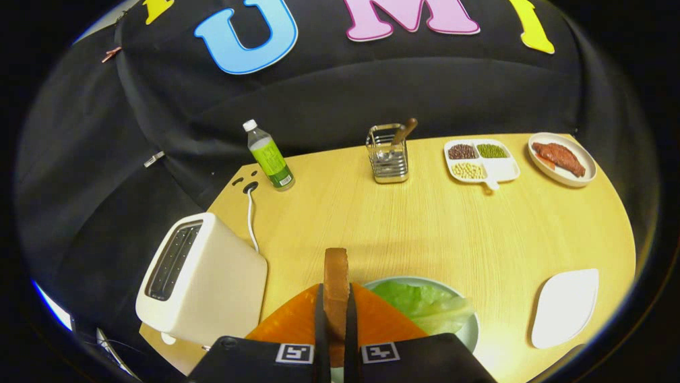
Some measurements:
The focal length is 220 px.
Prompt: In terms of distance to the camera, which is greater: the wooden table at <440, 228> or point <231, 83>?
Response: Point <231, 83>.

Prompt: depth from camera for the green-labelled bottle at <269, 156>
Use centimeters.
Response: 50.9 cm.

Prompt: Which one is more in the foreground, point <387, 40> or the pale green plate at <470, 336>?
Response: The pale green plate at <470, 336>.

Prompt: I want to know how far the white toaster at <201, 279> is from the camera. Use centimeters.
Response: 19.6 cm.

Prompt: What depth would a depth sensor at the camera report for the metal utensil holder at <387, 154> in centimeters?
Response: 42.4 cm.

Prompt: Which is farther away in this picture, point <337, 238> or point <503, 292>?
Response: Point <337, 238>.

